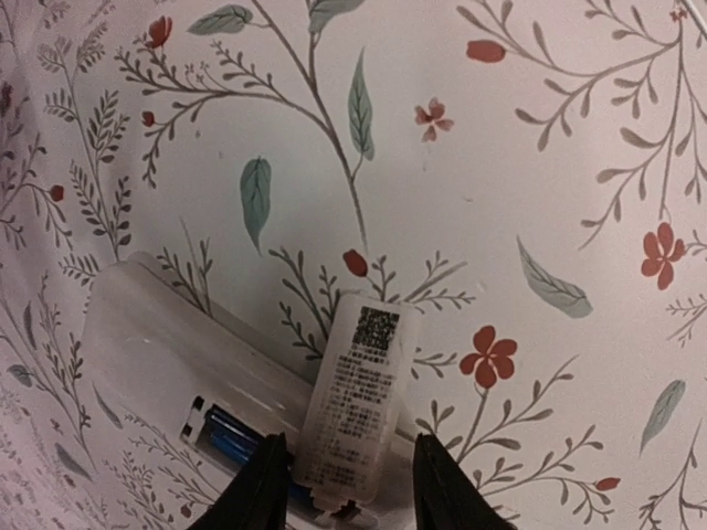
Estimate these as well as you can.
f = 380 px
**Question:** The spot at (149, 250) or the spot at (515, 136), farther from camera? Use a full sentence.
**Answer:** Of the spot at (149, 250) and the spot at (515, 136), the more remote from the camera is the spot at (149, 250).

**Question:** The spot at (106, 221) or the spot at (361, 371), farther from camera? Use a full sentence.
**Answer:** Of the spot at (106, 221) and the spot at (361, 371), the more remote from the camera is the spot at (106, 221).

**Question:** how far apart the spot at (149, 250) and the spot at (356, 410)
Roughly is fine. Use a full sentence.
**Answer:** distance from the spot at (149, 250) to the spot at (356, 410) is roughly 87 millimetres

